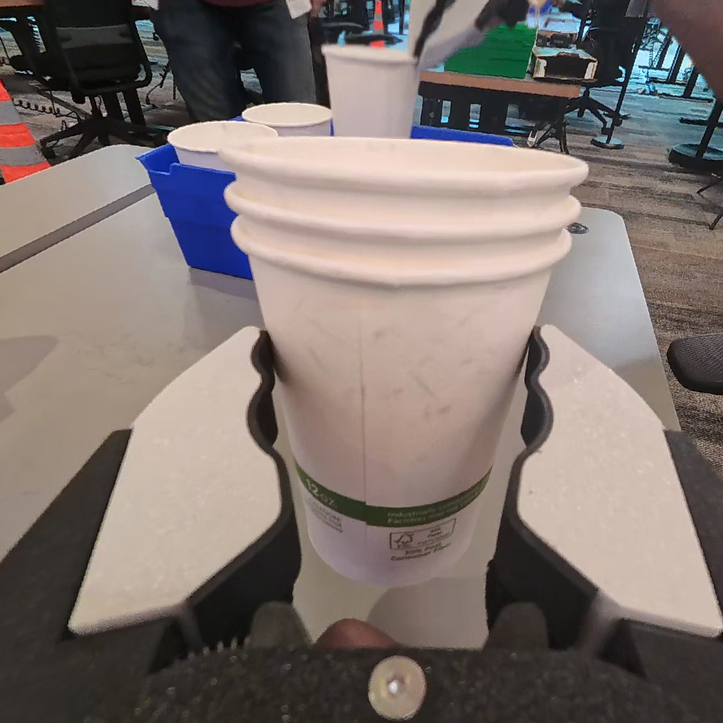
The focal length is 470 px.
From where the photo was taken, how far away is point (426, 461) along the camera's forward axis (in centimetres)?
11.9

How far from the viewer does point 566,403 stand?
0.091m

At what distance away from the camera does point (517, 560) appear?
70 millimetres

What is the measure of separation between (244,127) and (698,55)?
39.9 centimetres

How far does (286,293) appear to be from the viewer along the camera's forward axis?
0.104m

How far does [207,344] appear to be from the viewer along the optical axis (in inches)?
14.73

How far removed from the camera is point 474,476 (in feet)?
0.428

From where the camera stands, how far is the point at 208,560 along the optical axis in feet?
0.223

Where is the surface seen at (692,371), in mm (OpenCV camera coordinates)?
(312, 9, 411)

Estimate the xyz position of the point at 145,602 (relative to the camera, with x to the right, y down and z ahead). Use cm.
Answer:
(-2.7, 3.1, 6.4)

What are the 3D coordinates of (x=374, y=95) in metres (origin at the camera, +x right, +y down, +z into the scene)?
(0.013, -0.220, 0.388)

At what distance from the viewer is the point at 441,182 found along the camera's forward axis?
0.258ft

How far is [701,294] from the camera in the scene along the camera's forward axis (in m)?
1.792
